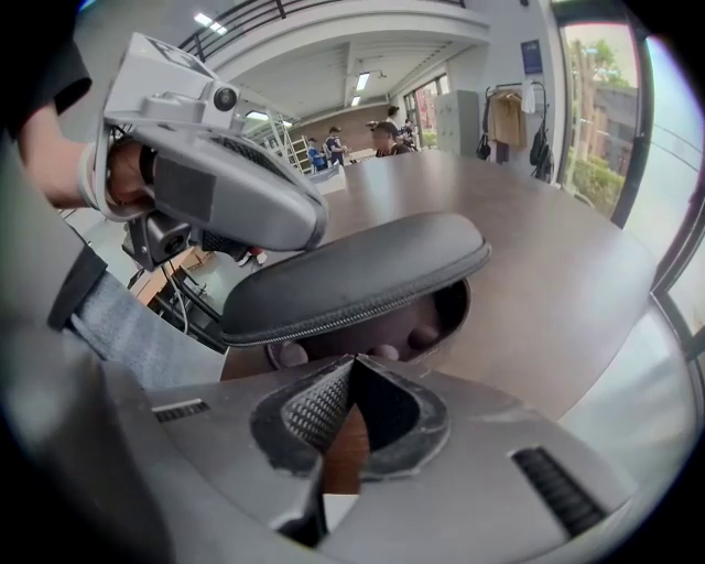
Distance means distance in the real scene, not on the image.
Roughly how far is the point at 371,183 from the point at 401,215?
264mm

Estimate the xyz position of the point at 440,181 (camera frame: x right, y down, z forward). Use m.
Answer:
(0.231, -0.262, 0.386)

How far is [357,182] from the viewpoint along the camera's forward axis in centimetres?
52.3

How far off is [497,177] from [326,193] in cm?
52.5

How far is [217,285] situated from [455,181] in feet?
8.66

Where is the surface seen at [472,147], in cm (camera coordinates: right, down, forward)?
(207.2, -231.6, 212.7)

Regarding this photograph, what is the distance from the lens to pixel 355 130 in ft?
12.99

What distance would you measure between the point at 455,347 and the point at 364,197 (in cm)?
38.1

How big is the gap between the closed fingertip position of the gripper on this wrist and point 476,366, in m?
0.10

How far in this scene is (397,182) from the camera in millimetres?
436

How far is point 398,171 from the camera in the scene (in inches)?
20.98

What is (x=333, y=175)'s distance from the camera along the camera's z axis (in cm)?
48.7

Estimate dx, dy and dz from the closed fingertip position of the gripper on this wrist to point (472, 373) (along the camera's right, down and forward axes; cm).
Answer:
(9.5, 1.9, -0.7)

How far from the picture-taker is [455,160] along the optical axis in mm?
556

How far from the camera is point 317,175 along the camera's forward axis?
581 millimetres

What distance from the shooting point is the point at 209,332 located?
1.28 meters

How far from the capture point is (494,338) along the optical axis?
0.11m

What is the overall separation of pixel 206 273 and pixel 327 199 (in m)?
3.09

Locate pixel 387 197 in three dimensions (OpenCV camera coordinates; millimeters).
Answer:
(75, -186, 361)

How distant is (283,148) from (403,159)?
2.21 metres
